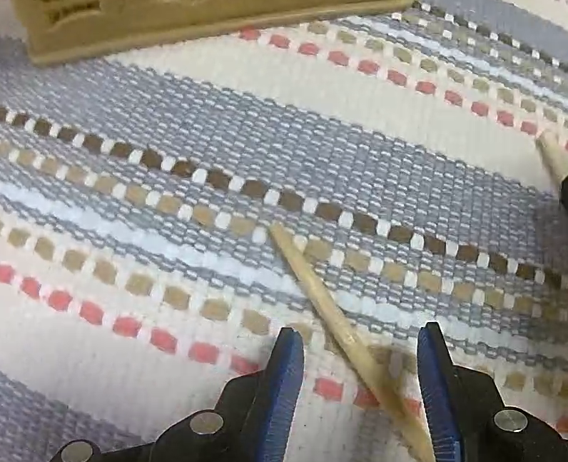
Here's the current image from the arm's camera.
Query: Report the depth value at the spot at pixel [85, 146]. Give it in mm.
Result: Estimated at 149 mm.
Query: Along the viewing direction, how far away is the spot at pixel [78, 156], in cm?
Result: 14.8 cm.
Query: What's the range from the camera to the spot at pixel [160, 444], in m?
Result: It's roughly 0.071 m from the lens.
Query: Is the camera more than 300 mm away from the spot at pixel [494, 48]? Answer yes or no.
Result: no
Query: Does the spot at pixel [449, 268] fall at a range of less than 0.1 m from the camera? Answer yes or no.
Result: no
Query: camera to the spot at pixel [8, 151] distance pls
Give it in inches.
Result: Roughly 5.7 in.
